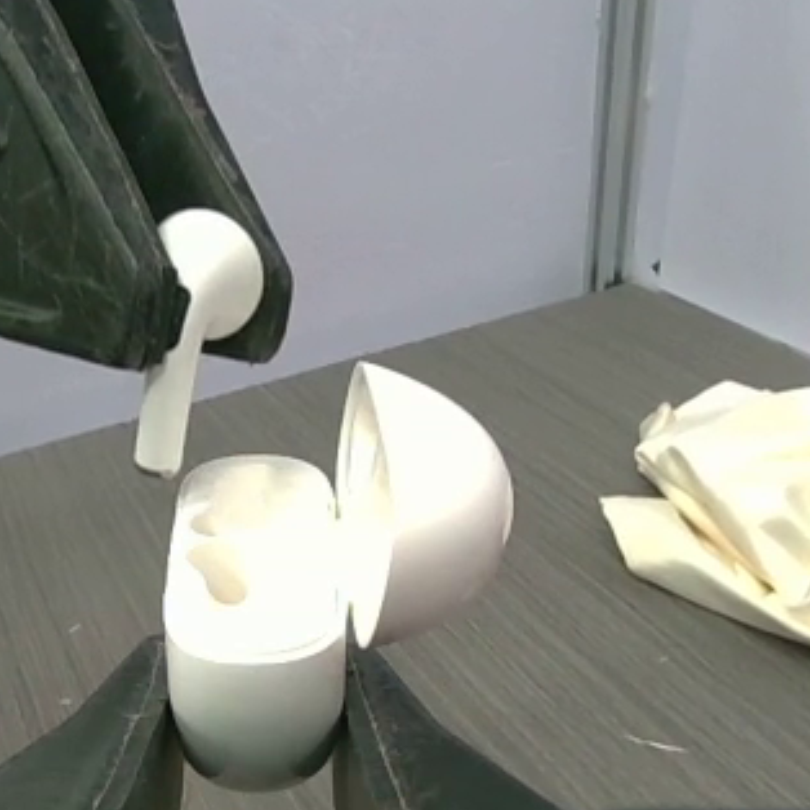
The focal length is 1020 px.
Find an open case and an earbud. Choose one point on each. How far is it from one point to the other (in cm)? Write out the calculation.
Open case: at (256, 602), depth ≈ 11.1 cm
Earbud: at (199, 266), depth ≈ 12.0 cm
Gap in the image plane ≈ 4.0 cm
Depth gap = 12.0 − 11.1 = 0.9 cm
Total distance = √(gap in the image plane² + depth gap²) = √(4.0² + 0.9²) = 4.1 cm
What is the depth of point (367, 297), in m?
0.826
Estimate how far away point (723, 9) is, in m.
0.725
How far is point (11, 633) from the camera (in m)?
0.537
